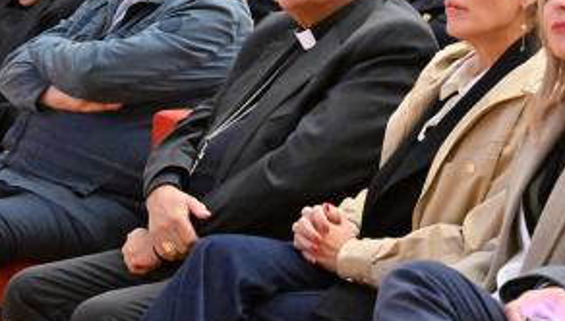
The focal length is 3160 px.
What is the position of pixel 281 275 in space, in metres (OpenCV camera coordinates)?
(0.00, 0.20, 5.59)

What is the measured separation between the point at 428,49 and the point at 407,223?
1.82ft

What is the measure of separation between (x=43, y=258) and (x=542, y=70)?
1590mm

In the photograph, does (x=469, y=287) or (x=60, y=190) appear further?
(x=60, y=190)

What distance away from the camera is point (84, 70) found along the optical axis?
264 inches

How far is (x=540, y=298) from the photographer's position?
15.0 ft

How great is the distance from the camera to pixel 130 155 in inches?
268

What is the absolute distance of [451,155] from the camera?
5381mm

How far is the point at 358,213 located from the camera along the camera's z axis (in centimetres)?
566

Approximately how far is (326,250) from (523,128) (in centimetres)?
46

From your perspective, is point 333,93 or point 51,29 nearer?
point 333,93

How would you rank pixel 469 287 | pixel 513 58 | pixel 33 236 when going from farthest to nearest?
pixel 33 236 → pixel 513 58 → pixel 469 287

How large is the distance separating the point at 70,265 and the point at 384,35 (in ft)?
2.60

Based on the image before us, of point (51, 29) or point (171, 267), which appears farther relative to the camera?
point (51, 29)

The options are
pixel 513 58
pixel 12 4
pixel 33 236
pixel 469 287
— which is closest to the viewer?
pixel 469 287

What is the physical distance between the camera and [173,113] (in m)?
6.64

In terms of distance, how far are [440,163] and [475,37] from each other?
30 centimetres

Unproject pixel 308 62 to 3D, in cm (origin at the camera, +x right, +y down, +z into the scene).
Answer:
(5, -19, 618)

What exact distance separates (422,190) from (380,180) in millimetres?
149

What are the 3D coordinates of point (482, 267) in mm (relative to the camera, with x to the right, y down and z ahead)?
(325, 174, 5126)

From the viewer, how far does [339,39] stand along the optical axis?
6.17 meters

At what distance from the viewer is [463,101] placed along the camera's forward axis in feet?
18.1

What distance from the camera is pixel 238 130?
627 centimetres
